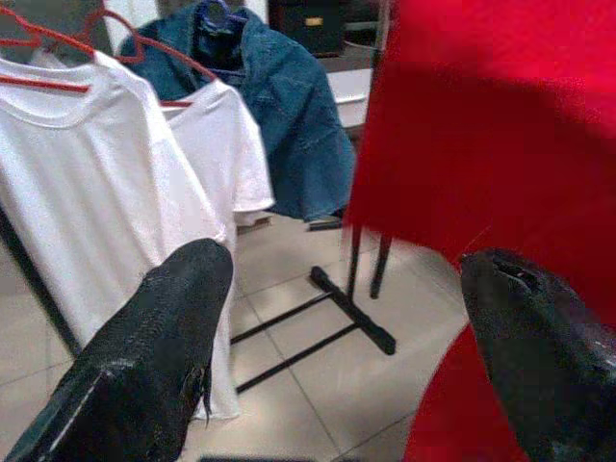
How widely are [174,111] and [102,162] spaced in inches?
4.53

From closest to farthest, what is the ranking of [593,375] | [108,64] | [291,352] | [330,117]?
1. [593,375]
2. [108,64]
3. [330,117]
4. [291,352]

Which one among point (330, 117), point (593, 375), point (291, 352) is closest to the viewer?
point (593, 375)

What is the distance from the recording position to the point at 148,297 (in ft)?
0.233

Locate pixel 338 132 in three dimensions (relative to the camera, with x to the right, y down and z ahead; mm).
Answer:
(44, -164, 651)

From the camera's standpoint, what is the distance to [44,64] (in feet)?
1.501

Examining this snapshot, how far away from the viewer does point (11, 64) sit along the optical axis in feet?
1.512

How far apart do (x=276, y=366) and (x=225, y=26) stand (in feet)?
2.700

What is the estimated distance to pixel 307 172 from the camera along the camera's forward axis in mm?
666

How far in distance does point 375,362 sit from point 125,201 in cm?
79.9

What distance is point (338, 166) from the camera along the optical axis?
67.2 cm

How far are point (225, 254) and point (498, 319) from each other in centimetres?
6.5

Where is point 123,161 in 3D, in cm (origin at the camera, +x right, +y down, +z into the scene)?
(-24.0, -8.9, 49.8)

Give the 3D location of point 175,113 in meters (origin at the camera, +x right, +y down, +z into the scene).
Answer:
(-0.184, -0.159, 0.527)

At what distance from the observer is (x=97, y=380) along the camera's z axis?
55 mm

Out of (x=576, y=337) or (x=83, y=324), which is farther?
(x=83, y=324)

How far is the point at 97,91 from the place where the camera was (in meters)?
0.459

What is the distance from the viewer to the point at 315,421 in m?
0.933

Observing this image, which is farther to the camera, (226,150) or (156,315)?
(226,150)

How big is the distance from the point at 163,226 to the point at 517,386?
50.1 centimetres

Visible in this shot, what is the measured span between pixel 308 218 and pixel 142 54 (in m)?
0.361

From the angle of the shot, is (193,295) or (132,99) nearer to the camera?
(193,295)

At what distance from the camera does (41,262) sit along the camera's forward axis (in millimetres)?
608
